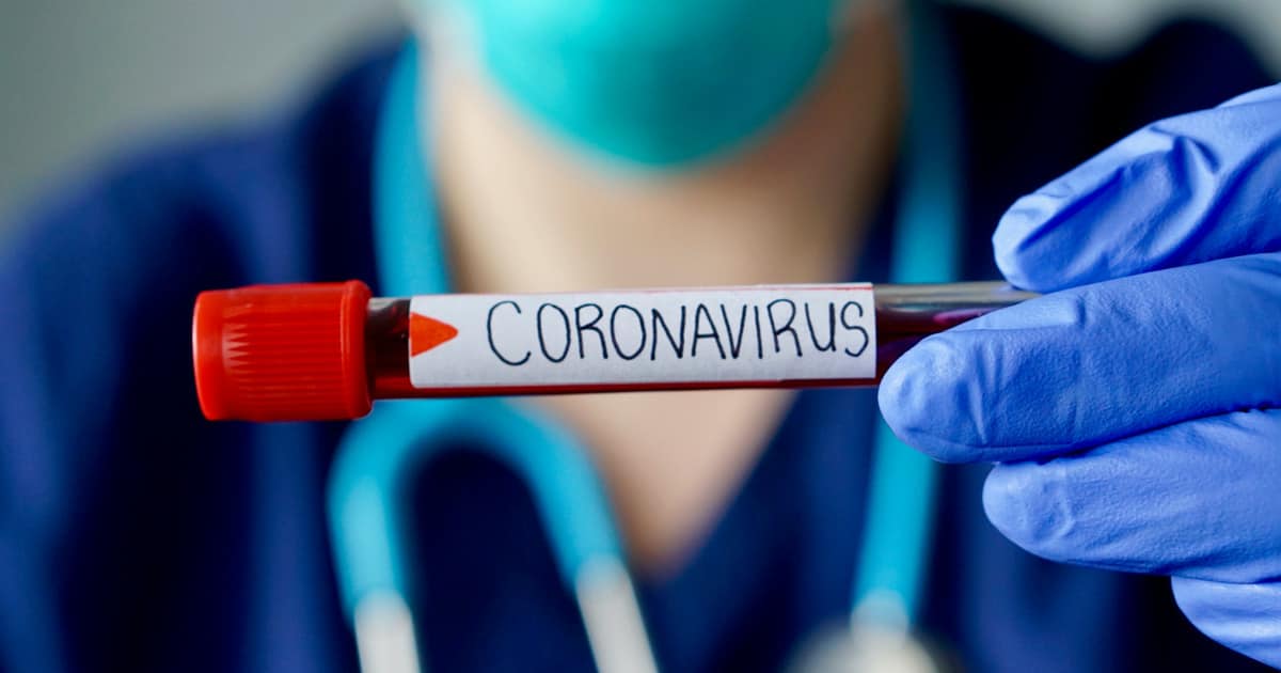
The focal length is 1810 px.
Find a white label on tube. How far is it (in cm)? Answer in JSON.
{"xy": [643, 339], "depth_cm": 21.8}
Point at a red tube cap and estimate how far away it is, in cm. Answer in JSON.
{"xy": [282, 351], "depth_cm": 21.9}
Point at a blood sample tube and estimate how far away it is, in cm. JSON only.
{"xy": [551, 339], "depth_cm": 21.9}
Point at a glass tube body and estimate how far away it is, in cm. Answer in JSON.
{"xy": [892, 339], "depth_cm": 22.4}
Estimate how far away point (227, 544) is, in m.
0.303
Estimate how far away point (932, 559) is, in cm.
29.4
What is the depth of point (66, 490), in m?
0.300
